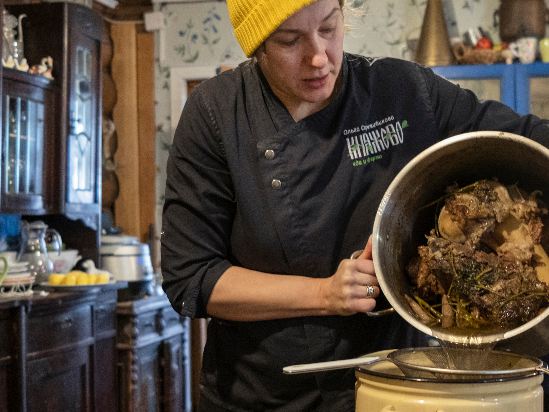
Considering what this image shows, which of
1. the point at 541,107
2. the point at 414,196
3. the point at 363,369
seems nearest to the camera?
the point at 363,369

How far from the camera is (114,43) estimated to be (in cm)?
500

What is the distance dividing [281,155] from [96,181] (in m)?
2.52

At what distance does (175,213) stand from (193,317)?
0.19m

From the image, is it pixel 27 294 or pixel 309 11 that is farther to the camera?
pixel 27 294

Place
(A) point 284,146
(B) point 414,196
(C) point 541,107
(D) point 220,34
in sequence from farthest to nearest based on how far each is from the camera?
(D) point 220,34
(C) point 541,107
(A) point 284,146
(B) point 414,196

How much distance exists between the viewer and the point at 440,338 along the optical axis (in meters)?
0.91

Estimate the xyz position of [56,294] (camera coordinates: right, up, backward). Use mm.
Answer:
(-829, -341, -2973)

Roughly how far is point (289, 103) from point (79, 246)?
8.38 ft

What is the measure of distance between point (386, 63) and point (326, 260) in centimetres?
39

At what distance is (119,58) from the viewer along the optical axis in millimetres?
4981

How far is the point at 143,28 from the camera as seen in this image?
5001 mm

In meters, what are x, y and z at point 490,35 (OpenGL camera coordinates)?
(1.28, 1.01, -4.35)

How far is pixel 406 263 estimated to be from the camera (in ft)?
3.66

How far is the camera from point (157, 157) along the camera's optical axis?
4.92 metres

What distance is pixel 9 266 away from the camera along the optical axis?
3.03 meters

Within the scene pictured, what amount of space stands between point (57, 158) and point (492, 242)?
8.70ft

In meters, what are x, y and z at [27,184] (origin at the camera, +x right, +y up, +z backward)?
(-1.01, 0.09, -3.22)

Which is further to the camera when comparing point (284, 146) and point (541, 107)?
point (541, 107)

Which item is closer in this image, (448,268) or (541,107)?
(448,268)

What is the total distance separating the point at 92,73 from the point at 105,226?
0.85 meters

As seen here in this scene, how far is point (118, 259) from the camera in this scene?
12.1 ft

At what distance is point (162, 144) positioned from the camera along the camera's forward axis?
16.1 feet
